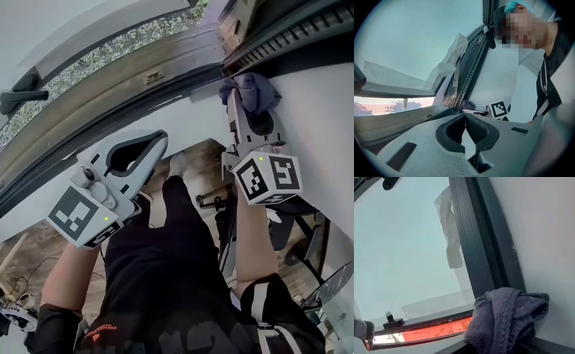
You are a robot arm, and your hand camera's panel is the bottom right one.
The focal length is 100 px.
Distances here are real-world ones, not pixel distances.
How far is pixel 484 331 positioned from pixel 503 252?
0.082 m

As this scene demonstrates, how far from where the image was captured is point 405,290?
14.52 inches

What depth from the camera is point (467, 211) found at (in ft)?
0.475

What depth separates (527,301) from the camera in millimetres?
63

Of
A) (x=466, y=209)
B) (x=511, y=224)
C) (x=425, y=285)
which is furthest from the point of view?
(x=425, y=285)

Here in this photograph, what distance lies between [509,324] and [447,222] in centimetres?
29.0

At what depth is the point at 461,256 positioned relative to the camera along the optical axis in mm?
255

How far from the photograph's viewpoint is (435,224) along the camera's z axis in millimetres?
356

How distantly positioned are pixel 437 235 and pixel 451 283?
0.169 meters

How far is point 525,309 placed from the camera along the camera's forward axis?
5.8 cm

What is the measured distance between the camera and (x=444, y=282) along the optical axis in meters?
0.342

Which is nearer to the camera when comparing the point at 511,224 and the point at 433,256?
the point at 511,224

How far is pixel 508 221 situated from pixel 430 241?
0.302m

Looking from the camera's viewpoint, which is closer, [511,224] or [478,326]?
[478,326]

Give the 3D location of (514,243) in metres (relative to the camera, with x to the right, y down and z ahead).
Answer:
(0.053, -0.026, 0.099)

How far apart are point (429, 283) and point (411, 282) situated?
74 mm

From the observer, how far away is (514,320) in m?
0.058

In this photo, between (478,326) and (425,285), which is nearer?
(478,326)

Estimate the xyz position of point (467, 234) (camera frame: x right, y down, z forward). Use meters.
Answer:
(0.003, -0.042, 0.141)

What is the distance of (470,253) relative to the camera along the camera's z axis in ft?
0.442

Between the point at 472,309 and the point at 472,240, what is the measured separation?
0.216m

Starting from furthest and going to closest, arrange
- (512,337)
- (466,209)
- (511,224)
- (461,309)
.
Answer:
(461,309) > (466,209) > (511,224) > (512,337)

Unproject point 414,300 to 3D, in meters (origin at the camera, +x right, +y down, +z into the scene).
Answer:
(-0.196, 0.123, 0.363)
